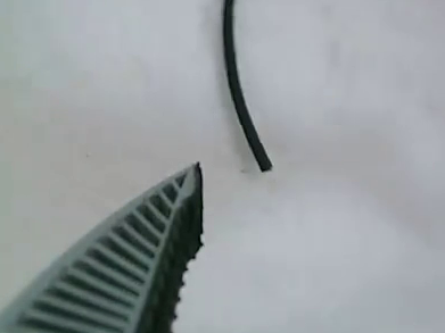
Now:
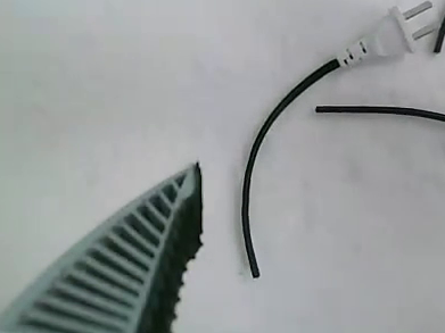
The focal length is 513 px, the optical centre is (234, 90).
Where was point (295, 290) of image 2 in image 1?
[331, 179]
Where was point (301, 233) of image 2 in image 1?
[327, 90]
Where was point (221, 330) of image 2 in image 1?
[226, 255]
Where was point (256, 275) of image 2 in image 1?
[265, 168]
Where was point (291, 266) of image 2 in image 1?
[320, 143]
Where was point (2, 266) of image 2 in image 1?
out of view
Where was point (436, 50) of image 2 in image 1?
out of view
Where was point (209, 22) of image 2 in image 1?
out of view
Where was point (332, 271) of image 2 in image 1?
[388, 140]
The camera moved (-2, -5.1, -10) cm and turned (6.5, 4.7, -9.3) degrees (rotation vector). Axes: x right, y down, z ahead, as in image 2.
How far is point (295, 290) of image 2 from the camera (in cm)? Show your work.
Match in image 1: (331, 179)
Lens distortion: small
Without the rotation = (331, 179) rotated by (-6.5, -4.7, 9.3) degrees = (270, 250)
Parallax in y = 250 − 290 = -40 px
Pixels from centre = 250 − 90 = 160 px
Depth = (focal length × move down − pixels from centre × move ahead) ÷ parallax = (513 × (-5.1) − 160 × (-10)) ÷ (-40) = (-2616.3 − (-1600)) ÷ (-40) = -1016.3 ÷ (-40) = 25.4 cm
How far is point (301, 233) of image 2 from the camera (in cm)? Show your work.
Match in image 1: (327, 90)
Lens distortion: small
Without the rotation = (327, 90) rotated by (-6.5, -4.7, 9.3) degrees = (279, 160)
Parallax in y = 160 − 233 = -73 px
Pixels from centre = 160 − 90 = 70 px
Depth = (focal length × move down − pixels from centre × move ahead) ÷ parallax = (513 × (-5.1) − 70 × (-10)) ÷ (-73) = (-2616.3 − (-700)) ÷ (-73) = -1916.3 ÷ (-73) = 26.3 cm
